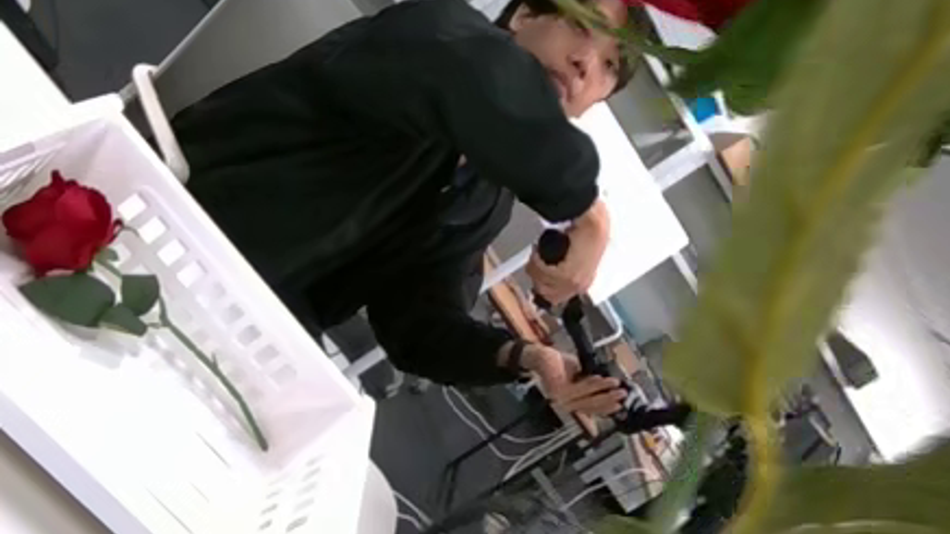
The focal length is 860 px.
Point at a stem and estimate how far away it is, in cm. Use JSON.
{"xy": [164, 321], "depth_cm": 77.0}
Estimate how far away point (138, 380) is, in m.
0.710
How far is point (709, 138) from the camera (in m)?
5.432
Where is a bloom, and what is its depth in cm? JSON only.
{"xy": [64, 223], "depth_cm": 64.3}
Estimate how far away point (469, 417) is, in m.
4.384
